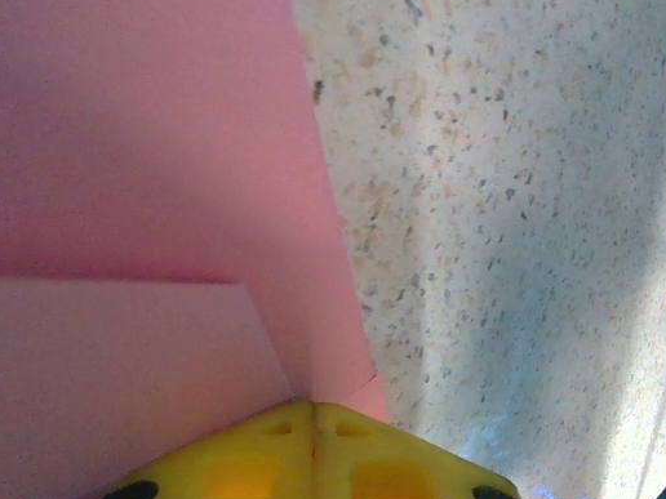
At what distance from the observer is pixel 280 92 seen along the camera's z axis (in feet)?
0.239

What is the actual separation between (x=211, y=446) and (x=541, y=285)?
0.121 metres

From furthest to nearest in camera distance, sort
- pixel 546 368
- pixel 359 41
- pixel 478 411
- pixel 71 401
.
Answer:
1. pixel 546 368
2. pixel 478 411
3. pixel 359 41
4. pixel 71 401

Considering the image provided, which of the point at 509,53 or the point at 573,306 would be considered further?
the point at 573,306

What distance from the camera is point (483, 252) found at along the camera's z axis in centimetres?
12.8

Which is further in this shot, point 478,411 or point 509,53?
point 478,411

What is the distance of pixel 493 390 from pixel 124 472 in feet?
0.382

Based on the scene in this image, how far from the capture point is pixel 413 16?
0.292 ft

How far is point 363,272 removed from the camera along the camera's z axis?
3.80 inches

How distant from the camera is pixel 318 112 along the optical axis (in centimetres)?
7.9

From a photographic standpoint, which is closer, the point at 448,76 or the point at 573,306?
the point at 448,76

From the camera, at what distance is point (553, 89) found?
0.438ft

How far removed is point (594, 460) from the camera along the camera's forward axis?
10.54 inches

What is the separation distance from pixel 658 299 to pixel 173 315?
0.292 meters

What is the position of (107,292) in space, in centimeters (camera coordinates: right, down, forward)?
(-2.8, 0.5, 6.0)

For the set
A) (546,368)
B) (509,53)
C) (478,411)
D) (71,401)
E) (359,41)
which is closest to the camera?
(71,401)

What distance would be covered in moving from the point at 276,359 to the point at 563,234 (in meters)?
0.116

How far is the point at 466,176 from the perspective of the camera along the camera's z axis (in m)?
0.114

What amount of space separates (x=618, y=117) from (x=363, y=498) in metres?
0.158

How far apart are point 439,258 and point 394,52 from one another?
47mm

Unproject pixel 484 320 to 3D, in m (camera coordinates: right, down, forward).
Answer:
(0.041, 0.019, 0.138)

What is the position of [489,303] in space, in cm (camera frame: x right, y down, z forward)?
(4.2, 1.5, 13.7)

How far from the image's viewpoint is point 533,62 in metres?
0.123
